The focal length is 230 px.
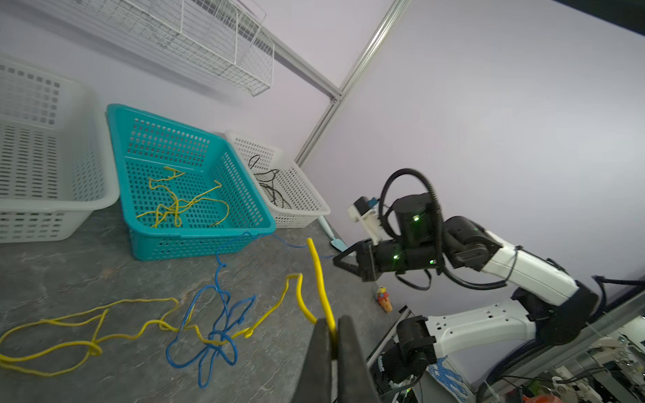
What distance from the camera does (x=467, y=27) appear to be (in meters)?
0.75

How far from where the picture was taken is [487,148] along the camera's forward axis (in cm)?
71.3

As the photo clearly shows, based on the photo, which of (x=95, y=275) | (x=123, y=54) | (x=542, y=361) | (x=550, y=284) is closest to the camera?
(x=95, y=275)

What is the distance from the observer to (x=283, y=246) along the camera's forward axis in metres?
0.66

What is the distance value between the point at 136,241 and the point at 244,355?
0.792 feet

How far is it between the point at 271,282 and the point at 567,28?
1.01m

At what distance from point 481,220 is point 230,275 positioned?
73.2cm

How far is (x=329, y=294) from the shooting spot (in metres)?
0.63

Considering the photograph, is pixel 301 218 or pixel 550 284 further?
pixel 301 218

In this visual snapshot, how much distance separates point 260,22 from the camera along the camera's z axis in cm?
63.3

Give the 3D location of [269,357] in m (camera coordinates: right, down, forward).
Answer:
(-0.093, 0.257, 0.415)

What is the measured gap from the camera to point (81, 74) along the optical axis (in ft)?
1.64

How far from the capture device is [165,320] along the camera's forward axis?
1.192 ft

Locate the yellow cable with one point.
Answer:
[318,269]

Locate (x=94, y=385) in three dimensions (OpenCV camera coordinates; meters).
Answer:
(-0.261, 0.197, 0.276)

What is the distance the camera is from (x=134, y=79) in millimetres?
560

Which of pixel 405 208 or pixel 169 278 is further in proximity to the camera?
pixel 169 278

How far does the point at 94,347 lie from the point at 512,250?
616 mm
